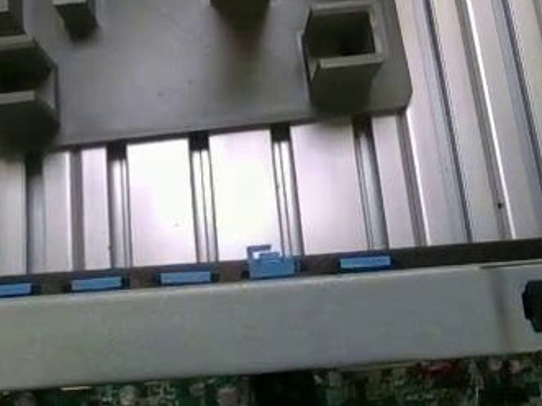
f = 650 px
> Order the spot at pixel (53, 18) and the spot at pixel (506, 311) by distance to the camera: which is closest?
the spot at pixel (506, 311)
> am i right that the spot at pixel (447, 9) is further from camera than the case wall at pixel (205, 318)
Write 1 for yes and 0 for no.
1
> Give me the range from the camera to the spot at pixel (131, 161). I need it in mm.
299 millimeters
> Can you tell how far the spot at pixel (403, 400) is from the camera in mm?
269 millimeters
> how far away is the spot at pixel (400, 45) from the camera in this shot
I need it in mm.
315 millimeters
> How far is the case wall at pixel (205, 318) from the spot at pixel (506, 311) in mm?
57 millimeters
> how far between the spot at pixel (447, 9) and the spot at pixel (400, 45)
I need it in mm.
35 millimeters
> How far is the spot at pixel (403, 400) to the spot at pixel (53, 18) in mm?
234 millimeters
